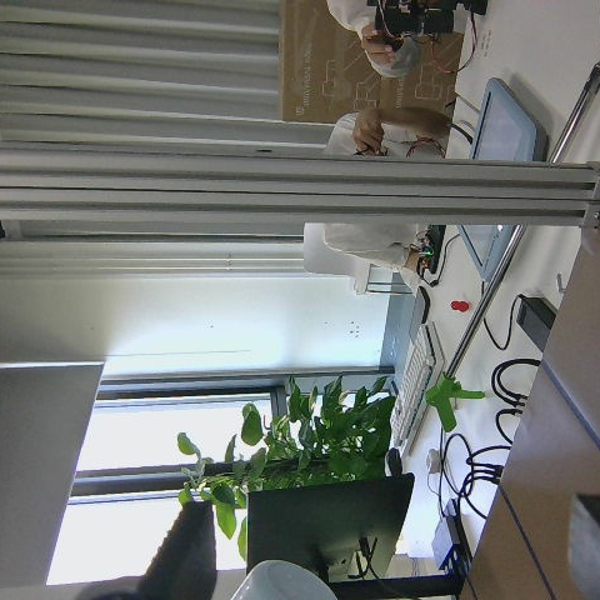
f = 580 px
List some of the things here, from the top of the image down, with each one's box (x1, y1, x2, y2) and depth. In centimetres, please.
1. black computer monitor: [459, 79, 548, 280], 94.4 cm
2. black power adapter: [516, 295, 556, 351], 85.7 cm
3. white keyboard: [391, 322, 444, 455], 136.0 cm
4. green plastic part: [425, 374, 485, 432], 107.6 cm
5. black computer monitor: [248, 474, 414, 581], 112.7 cm

